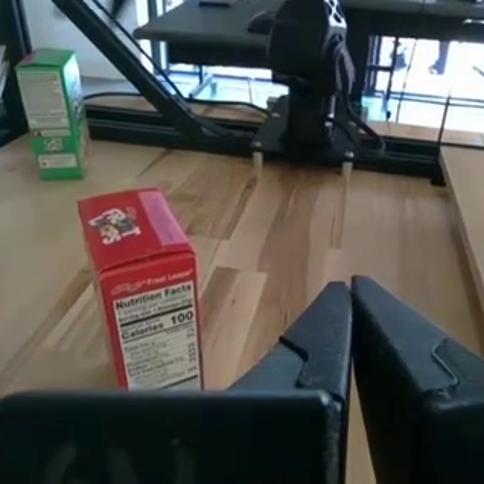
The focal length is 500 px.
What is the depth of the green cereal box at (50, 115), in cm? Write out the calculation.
Real size: about 5.6 cm
Edges: (27, 120), (84, 108)
Size in the image = sqrt((84 - 27)^2 + (120 - 108)^2) = 58 px
Distance from the camera = focal length * real size / size in the image = 500 * 5.6 / 58 = 48.3 cm
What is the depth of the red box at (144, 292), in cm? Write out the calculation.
Real size: about 4.2 cm
Edges: (101, 303), (196, 281)
Size in the image = sqrt((196 - 101)^2 + (303 - 281)^2) = 98 px
Distance from the camera = focal length * real size / size in the image = 500 * 4.2 / 98 = 21.4 cm
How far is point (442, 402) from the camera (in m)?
0.06
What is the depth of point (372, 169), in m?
0.59
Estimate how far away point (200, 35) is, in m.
0.90
